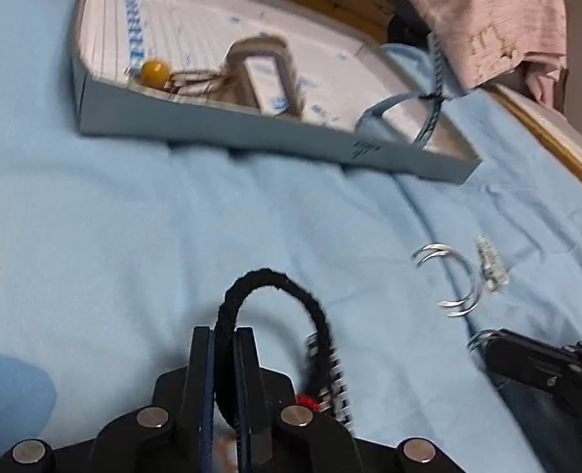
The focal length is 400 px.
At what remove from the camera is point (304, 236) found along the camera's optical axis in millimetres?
210

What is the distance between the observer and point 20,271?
0.123 meters

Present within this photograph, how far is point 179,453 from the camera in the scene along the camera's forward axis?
70 millimetres

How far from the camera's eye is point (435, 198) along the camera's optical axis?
0.297m

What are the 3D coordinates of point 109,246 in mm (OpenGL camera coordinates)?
(-74, -4, -151)

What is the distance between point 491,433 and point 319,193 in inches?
6.44

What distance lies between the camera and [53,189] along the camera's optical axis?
153 millimetres

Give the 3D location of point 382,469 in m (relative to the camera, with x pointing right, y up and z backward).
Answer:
(0.021, -0.048, -0.072)

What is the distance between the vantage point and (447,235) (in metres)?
0.267

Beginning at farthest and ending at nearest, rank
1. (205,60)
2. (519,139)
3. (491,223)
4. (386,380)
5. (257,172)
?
1. (519,139)
2. (491,223)
3. (205,60)
4. (257,172)
5. (386,380)

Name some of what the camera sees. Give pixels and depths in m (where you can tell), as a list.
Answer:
- black-and-silver chain bracelet (332, 373)
- amber bead (157, 71): 0.205 m
- black fuzzy hair tie (279, 290)

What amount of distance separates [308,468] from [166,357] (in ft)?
0.255

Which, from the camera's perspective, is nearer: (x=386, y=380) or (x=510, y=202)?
(x=386, y=380)

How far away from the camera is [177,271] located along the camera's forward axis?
0.525ft

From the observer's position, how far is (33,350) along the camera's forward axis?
0.110 metres

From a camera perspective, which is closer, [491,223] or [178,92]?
[178,92]

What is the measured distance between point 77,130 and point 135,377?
0.453 feet

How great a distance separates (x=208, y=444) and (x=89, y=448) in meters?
0.027
